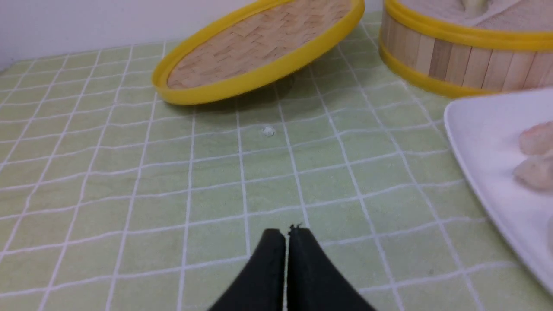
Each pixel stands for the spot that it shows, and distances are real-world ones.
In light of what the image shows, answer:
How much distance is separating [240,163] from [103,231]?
129 mm

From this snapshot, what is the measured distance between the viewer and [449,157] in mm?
349

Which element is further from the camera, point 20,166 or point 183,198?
point 20,166

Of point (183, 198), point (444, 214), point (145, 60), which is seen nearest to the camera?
point (444, 214)

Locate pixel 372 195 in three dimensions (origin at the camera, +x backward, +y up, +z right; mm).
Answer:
(-323, -29, 78)

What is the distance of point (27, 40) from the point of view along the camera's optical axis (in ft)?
1.876

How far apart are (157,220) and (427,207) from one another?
0.716 ft

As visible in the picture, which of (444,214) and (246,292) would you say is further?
(444,214)

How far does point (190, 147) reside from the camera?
15.41 inches

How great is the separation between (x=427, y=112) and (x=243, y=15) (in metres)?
0.307

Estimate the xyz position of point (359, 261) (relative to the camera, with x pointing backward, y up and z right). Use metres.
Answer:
(-0.278, -0.072, 0.058)

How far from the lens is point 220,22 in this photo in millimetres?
562

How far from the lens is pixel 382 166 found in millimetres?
347

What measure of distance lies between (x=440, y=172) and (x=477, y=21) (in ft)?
0.785

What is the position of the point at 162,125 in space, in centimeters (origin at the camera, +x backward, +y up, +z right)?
(-42.4, 3.8, -12.5)

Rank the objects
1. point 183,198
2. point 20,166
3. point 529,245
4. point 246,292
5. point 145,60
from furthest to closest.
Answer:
point 145,60, point 20,166, point 183,198, point 529,245, point 246,292

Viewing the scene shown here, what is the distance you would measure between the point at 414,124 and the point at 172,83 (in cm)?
27.9

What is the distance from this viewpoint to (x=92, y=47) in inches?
23.16

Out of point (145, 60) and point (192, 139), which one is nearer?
point (192, 139)

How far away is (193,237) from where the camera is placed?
305 millimetres

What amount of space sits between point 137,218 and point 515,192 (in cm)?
30.3

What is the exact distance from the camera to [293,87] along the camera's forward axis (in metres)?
0.460

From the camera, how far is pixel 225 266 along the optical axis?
0.930 feet
